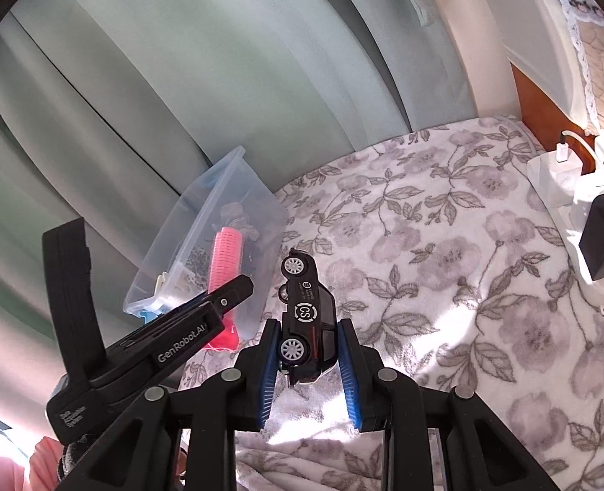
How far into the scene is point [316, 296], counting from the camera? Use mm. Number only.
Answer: 122
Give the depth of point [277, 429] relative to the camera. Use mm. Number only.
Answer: 237
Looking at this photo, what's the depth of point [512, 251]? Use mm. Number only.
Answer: 195
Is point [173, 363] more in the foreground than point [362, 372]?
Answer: No
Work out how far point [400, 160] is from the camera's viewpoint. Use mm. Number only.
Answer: 387
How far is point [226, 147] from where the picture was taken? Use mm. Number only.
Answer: 465
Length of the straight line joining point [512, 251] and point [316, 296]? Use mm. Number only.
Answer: 220
